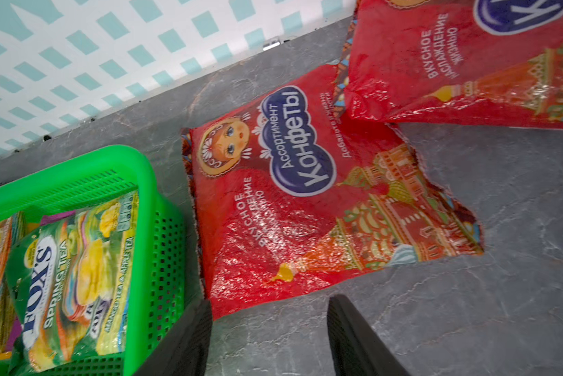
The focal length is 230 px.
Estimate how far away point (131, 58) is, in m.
0.38
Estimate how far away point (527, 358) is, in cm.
16.2
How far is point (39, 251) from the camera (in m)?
0.25
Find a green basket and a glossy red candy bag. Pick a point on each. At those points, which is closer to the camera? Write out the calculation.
Green basket: at (110, 171), depth ≈ 24.4 cm
Glossy red candy bag: at (318, 204), depth ≈ 19.9 cm
Comparison: 19.9 < 24.4
Answer: glossy red candy bag
